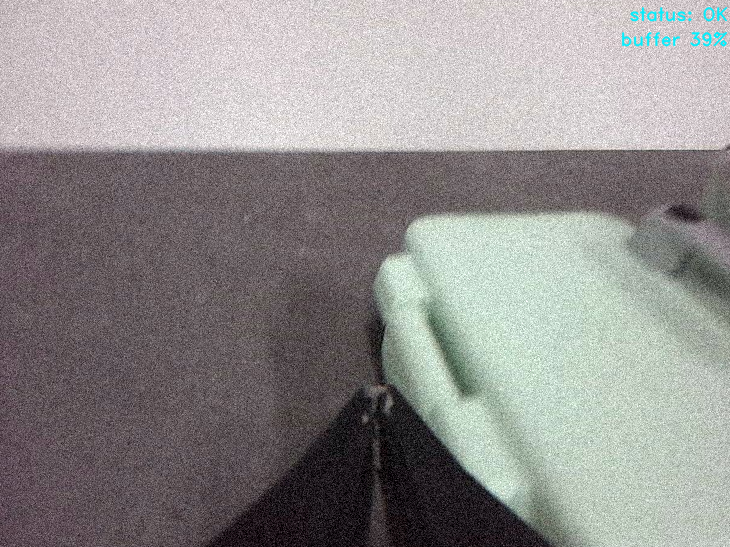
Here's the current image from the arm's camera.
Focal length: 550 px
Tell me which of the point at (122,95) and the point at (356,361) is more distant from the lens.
The point at (122,95)
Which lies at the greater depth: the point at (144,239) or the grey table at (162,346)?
The point at (144,239)
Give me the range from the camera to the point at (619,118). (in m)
Approximately 0.789 metres
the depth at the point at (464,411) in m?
Approximately 0.236 metres
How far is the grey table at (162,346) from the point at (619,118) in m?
Approximately 0.703 metres
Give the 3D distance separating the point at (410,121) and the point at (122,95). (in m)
Approximately 0.349 metres
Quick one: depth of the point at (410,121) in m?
Approximately 0.730 metres
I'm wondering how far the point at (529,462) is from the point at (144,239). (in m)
Approximately 0.400 metres
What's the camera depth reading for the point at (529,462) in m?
Approximately 0.208 metres
